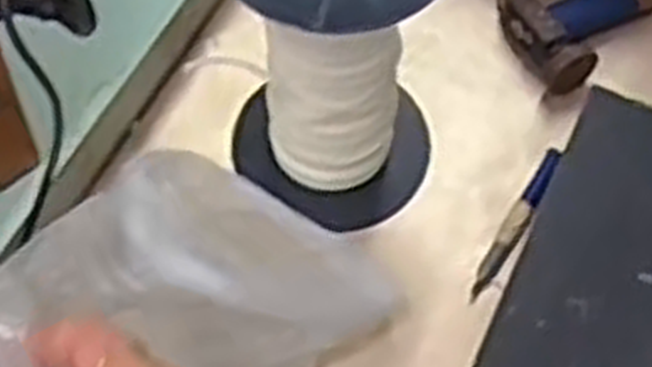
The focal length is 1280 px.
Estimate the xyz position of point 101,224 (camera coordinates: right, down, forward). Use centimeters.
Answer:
(-9.5, 1.7, 55.3)

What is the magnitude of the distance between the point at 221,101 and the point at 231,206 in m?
0.07

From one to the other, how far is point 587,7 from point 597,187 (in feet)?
0.41

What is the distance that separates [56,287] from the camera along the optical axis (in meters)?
0.54

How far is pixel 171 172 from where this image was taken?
0.60 meters

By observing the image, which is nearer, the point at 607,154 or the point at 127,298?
the point at 127,298

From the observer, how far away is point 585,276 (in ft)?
1.92

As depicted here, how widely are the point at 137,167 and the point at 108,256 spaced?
0.131ft

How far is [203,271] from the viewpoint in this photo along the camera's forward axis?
0.54m

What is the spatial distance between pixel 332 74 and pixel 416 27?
13.4 cm

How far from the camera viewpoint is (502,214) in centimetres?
62.1

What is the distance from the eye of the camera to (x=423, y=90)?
2.172 feet

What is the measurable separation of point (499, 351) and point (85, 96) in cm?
23.1

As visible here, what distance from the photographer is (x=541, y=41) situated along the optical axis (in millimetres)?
654

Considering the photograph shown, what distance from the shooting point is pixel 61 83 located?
0.62 m

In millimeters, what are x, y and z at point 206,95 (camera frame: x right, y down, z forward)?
(-61, -45, 653)

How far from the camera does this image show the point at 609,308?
57.6cm

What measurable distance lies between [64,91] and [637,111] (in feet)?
0.92

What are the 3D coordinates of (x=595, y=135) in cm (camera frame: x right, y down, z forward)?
(13.3, -2.4, 62.6)

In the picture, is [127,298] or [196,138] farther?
[196,138]
